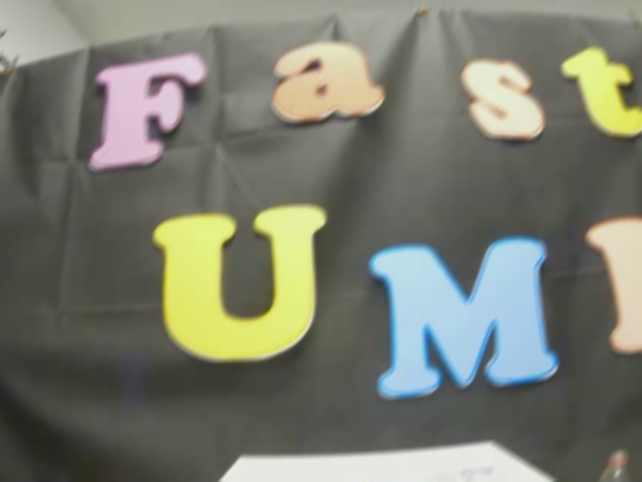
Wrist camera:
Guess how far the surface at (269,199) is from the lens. 104.3 cm.
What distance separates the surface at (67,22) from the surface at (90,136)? 190.5 cm.
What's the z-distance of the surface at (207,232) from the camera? 100.3 cm.
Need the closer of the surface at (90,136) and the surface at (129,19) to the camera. The surface at (90,136).
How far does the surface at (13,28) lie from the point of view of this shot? 186.2 cm.
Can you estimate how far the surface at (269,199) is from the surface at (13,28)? 190.0 cm.
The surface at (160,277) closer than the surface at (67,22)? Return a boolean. True
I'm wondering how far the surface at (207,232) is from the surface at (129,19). 226.0 cm.
